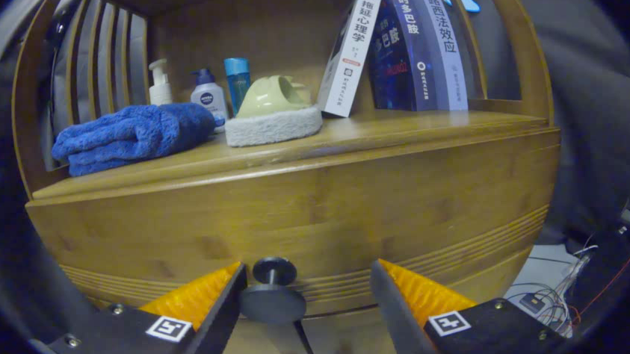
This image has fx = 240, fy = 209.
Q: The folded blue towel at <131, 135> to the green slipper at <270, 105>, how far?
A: ~14.0cm.
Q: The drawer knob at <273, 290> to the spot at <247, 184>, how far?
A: ~7.0cm.
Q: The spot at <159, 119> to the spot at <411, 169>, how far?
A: ~21.5cm.
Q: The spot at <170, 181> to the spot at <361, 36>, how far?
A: ~30.7cm.
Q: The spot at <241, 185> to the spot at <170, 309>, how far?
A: ~8.9cm.
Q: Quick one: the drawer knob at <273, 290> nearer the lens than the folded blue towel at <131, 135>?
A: Yes.
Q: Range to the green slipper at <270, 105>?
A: ~17.2cm.
